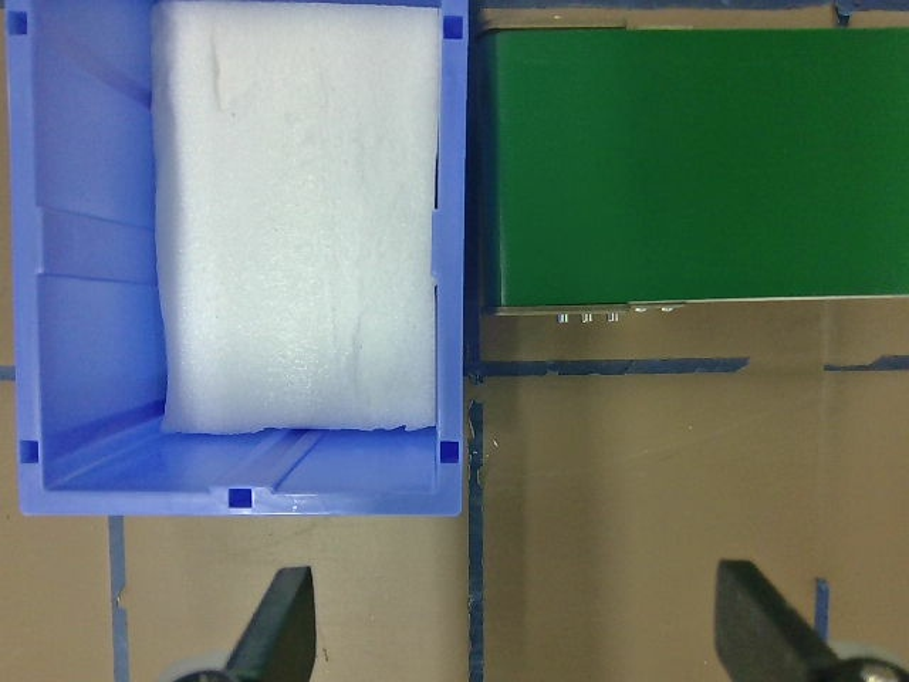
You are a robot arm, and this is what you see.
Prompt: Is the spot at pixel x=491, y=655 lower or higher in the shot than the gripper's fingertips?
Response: The spot at pixel x=491, y=655 is lower in the shot.

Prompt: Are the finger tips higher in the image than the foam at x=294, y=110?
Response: No.

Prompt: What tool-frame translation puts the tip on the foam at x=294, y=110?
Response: It's 11.3 cm left, 17.0 cm up and 25.6 cm forward.

